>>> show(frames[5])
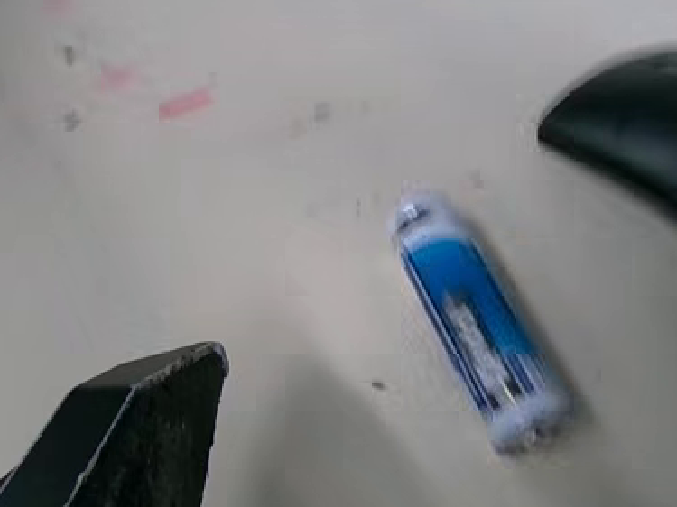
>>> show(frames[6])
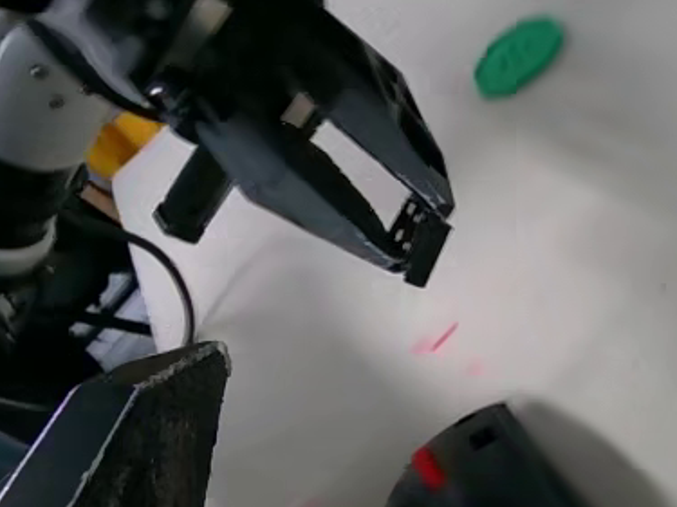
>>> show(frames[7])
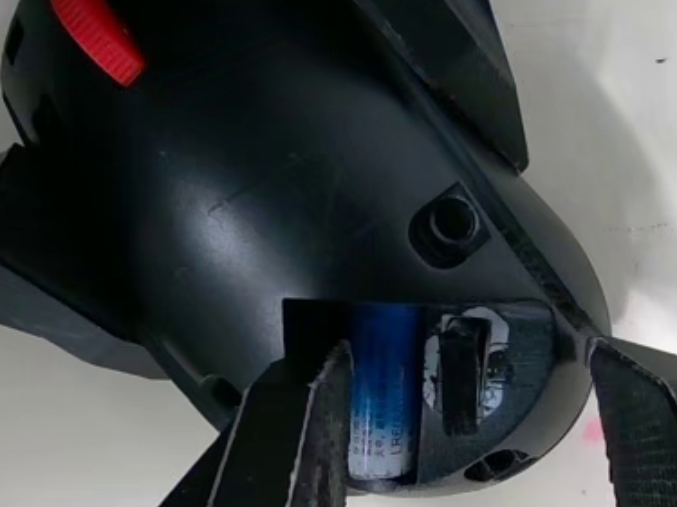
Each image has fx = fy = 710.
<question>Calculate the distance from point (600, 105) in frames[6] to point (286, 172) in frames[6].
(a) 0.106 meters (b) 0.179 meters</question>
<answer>b</answer>
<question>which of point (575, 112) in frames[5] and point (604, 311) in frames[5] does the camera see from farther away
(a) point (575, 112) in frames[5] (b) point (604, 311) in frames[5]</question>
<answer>a</answer>
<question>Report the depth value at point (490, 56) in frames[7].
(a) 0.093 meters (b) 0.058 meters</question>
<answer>a</answer>
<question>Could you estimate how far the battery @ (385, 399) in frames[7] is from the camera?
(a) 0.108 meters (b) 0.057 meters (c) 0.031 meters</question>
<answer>a</answer>
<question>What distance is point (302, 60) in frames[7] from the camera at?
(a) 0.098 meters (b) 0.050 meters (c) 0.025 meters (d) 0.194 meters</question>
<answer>a</answer>
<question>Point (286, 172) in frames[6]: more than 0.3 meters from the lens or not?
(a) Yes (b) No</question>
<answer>b</answer>
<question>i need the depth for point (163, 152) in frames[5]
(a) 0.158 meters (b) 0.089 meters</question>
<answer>a</answer>
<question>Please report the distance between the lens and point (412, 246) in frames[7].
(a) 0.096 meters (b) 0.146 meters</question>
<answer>a</answer>
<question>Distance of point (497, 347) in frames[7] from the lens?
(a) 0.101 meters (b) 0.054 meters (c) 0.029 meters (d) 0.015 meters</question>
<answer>a</answer>
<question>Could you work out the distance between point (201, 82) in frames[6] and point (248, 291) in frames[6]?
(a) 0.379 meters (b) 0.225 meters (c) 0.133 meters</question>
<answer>b</answer>
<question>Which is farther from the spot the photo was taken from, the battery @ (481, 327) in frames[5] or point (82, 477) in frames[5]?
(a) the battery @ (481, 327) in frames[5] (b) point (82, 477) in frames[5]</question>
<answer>a</answer>
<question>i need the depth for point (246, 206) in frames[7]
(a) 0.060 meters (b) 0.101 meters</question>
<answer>b</answer>
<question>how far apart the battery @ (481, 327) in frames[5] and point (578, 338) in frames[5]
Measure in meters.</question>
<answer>0.018 meters</answer>
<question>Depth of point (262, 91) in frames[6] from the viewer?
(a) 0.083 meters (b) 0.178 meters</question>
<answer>b</answer>
